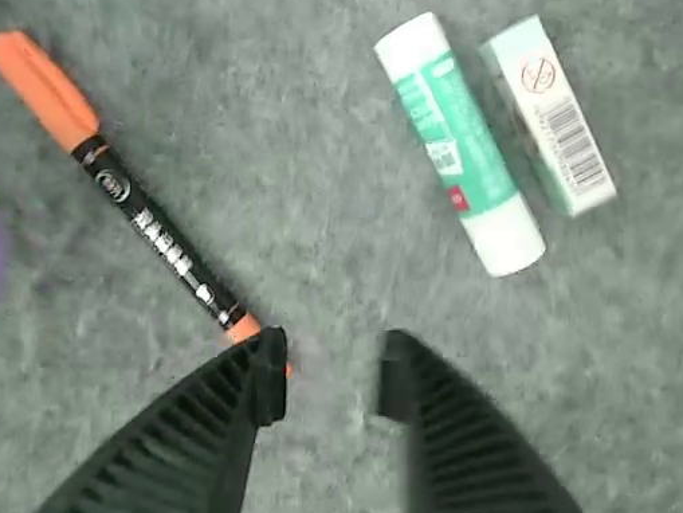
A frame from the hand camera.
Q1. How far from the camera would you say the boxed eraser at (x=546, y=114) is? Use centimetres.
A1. 18.1 centimetres

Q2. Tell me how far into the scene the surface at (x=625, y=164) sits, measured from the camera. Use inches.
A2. 7.9 inches

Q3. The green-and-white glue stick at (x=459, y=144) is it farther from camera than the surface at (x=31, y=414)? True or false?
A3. false

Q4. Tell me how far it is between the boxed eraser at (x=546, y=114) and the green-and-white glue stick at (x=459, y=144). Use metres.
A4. 0.027 metres

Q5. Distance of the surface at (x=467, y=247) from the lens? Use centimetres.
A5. 20.5 centimetres

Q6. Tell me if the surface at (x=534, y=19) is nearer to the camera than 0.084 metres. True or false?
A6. false

